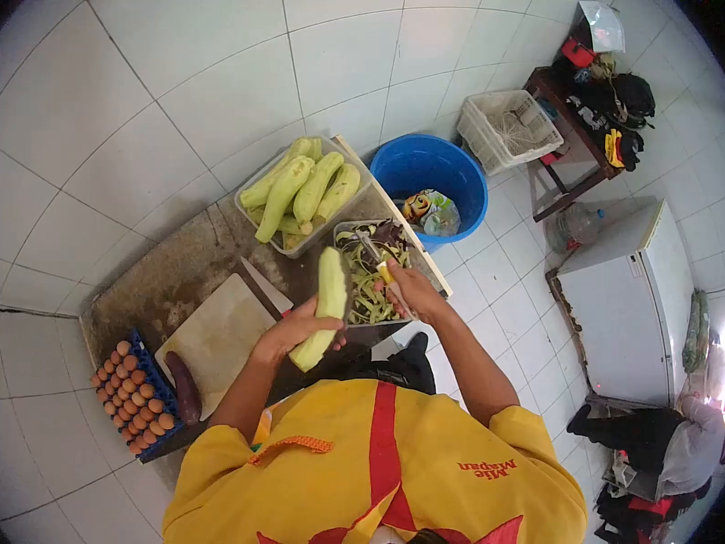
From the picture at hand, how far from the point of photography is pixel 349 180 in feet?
1.961

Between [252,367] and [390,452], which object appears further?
[252,367]

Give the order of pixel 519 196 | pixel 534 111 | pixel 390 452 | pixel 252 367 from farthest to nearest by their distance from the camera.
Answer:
pixel 519 196 > pixel 534 111 > pixel 252 367 > pixel 390 452

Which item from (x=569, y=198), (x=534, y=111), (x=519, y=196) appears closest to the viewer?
(x=534, y=111)

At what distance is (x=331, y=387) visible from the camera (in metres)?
0.412

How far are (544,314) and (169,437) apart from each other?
1.887 metres

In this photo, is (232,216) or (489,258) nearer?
(232,216)

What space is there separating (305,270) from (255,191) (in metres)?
0.222

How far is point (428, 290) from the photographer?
1.447ft

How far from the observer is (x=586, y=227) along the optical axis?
1.232 m

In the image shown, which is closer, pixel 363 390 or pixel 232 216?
pixel 363 390

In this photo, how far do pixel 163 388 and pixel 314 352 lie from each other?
1.494ft

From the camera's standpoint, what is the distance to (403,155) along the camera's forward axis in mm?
1070

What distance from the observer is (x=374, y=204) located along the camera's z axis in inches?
27.79

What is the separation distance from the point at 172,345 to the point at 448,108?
1311mm

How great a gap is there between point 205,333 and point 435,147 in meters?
1.040

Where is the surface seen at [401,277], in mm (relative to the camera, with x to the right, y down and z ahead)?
(66, 9, 465)

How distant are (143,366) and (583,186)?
2.213 m

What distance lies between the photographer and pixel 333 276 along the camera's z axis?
457mm

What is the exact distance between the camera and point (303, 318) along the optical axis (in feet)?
1.454

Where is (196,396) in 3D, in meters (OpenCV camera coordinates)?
(-0.400, 0.301, 0.538)

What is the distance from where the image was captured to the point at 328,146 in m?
0.665

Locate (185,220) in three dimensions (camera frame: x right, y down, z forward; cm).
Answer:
(-49.5, -14.8, 66.0)
